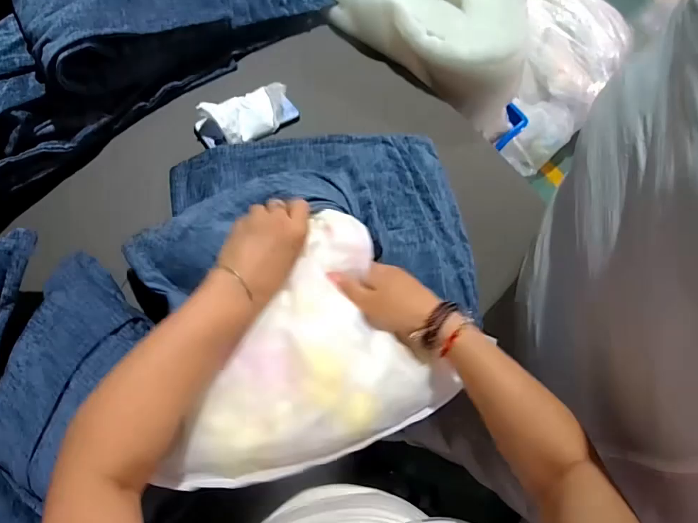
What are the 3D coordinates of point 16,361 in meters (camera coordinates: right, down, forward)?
(-0.371, 0.097, 0.375)

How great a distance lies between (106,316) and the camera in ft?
1.393

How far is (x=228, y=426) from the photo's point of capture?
35.3 centimetres

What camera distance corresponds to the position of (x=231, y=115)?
65.3cm

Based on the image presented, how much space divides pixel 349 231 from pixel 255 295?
13.6 cm

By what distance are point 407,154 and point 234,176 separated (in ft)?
0.943

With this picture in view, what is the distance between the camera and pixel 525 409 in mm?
352

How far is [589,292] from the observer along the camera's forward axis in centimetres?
43.0

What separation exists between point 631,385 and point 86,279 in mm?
605

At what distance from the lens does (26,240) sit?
429mm

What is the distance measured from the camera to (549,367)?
1.705ft

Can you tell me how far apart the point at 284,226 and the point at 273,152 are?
0.269m

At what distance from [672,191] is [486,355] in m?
0.223

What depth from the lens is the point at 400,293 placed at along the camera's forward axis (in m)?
0.429

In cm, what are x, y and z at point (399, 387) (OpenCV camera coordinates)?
(5.0, 12.0, 40.7)

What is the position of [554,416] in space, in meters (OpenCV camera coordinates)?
(0.187, 0.129, 0.340)

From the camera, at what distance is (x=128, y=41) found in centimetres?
54.6

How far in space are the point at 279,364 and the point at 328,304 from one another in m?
0.076
